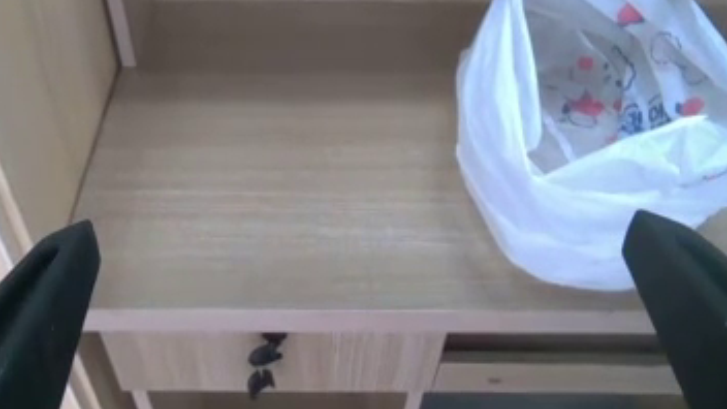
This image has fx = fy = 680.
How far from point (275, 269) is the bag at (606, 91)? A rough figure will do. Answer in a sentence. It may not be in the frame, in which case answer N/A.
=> It comes to 37 cm.
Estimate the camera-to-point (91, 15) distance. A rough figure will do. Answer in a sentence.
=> Point (91, 15) sits about 56 cm away.
